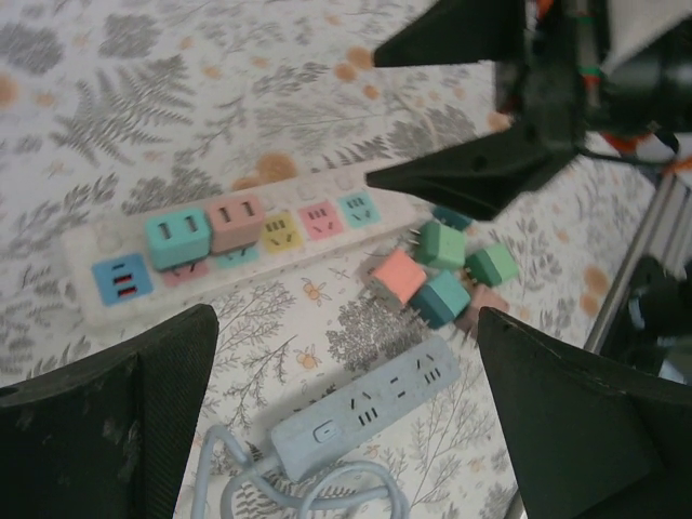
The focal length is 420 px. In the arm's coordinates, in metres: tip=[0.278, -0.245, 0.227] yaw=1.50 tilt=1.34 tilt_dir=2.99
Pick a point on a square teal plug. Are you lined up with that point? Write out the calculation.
Square teal plug: at (440, 249)
Spot straight below the gripper: (258, 398)
Error right in the picture ≈ 0.164 m
Error up in the picture ≈ 0.148 m
Picture right, in the arm's axes = (cos(yaw), sin(yaw)) = (cos(1.50), sin(1.50)) = (0.071, 0.997)
Picture up, in the arm's axes = (-sin(yaw), cos(yaw)) = (-0.997, 0.071)
Move = error right × picture right + error up × picture up = 0.164 × (0.071, 0.997) + 0.148 × (-0.997, 0.071) = (-0.136, 0.174) m
New position = tip + move = (0.278, -0.245) + (-0.136, 0.174) = (0.142, -0.071) m
Length of the move = √((-0.136)² + 0.174²) = 0.221 m
Lined up (within 0.02 m)? 0.221 ≥ 0.02, so no
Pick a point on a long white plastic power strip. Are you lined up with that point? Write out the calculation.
Long white plastic power strip: at (106, 243)
Spot straight below the gripper: (258, 398)
Error right in the picture ≈ -0.127 m
Error up in the picture ≈ 0.099 m
Picture right, in the arm's axes = (cos(yaw), sin(yaw)) = (cos(1.50), sin(1.50)) = (0.071, 0.997)
Picture up, in the arm's axes = (-sin(yaw), cos(yaw)) = (-0.997, 0.071)
Move = error right × picture right + error up × picture up = -0.127 × (0.071, 0.997) + 0.099 × (-0.997, 0.071) = (-0.108, -0.120) m
New position = tip + move = (0.278, -0.245) + (-0.108, -0.120) = (0.170, -0.365) m
Length of the move = √((-0.108)² + (-0.120)²) = 0.161 m
Lined up (within 0.02 m)? 0.161 ≥ 0.02, so no
